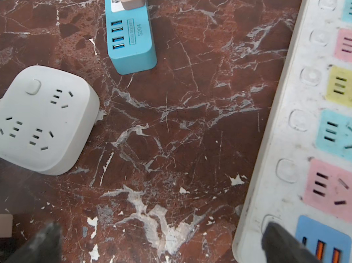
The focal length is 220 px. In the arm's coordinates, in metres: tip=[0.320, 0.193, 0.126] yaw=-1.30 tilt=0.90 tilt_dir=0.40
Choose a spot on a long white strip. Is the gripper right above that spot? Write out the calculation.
Long white strip: pixel (332, 111)
Spot straight below the gripper: (178, 222)
Error right in the image ≈ 0.135 m
Error up in the image ≈ 0.079 m
Image right, in the arm's axes = (cos(yaw), sin(yaw)) = (cos(-1.30), sin(-1.30)) = (0.267, -0.964)
Image up, in the arm's axes = (-sin(yaw), cos(yaw)) = (0.964, 0.267)
Move = error right × image right + error up × image up = 0.135 × (0.267, -0.964) + 0.079 × (0.964, 0.267) = (0.112, -0.109) m
Target = tip + move = (0.320, 0.193) + (0.112, -0.109) = (0.432, 0.084) m
Distance to move = √(0.112² + (-0.109)²) = 0.156 m
Lined up (within 0.02 m)? 0.156 ≥ 0.02, so no
